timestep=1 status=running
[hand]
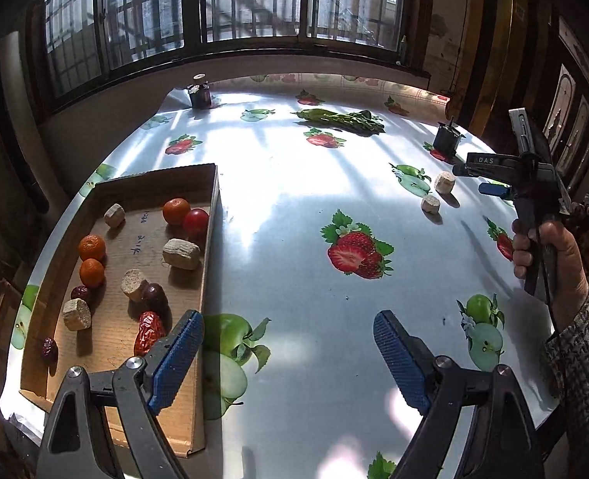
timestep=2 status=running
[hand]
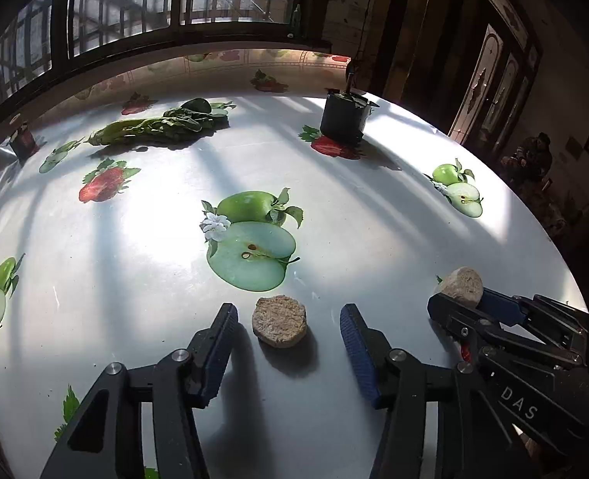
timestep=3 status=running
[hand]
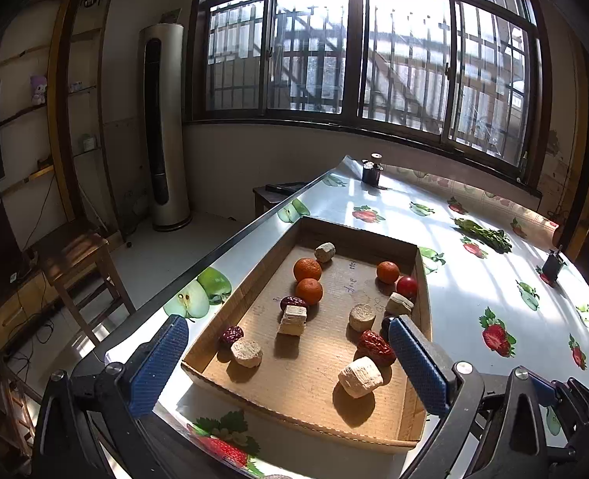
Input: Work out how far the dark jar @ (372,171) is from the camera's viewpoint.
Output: about 69.2 cm
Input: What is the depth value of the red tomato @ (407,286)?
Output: about 28.5 cm
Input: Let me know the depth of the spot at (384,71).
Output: about 114.3 cm
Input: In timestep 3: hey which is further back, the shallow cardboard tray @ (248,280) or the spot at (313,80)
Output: the spot at (313,80)
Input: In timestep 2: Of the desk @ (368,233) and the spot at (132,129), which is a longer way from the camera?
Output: the spot at (132,129)
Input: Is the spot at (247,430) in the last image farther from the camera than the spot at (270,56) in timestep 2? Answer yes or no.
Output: no
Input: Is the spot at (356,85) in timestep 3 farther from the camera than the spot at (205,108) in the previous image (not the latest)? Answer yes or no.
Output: yes
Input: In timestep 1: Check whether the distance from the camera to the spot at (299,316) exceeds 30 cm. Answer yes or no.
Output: no
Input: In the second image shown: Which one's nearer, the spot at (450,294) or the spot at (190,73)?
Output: the spot at (450,294)
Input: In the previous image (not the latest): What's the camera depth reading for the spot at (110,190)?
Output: about 17.5 cm
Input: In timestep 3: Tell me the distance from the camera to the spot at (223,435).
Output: about 13.9 cm
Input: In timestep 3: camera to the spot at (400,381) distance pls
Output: about 19.1 cm
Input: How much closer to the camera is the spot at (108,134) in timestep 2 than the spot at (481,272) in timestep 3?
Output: 14.0 cm
